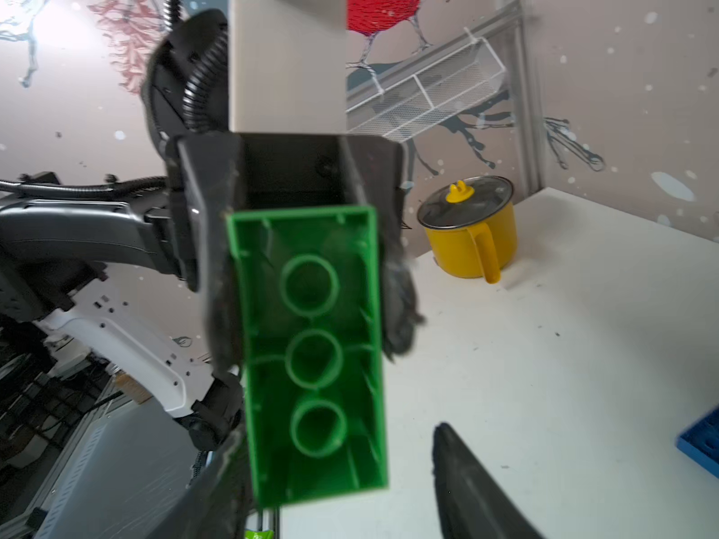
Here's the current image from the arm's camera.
Pixel (x=667, y=433) is at a depth of 32.4 cm.
Pixel (x=539, y=25) lies at roughly 58.3 cm from the camera.
The direct distance between pixel (x=539, y=25) and pixel (x=568, y=472) works out to 68.6 cm.
Seen from the camera, pixel (x=423, y=478) lies at a depth of 37.5 cm.
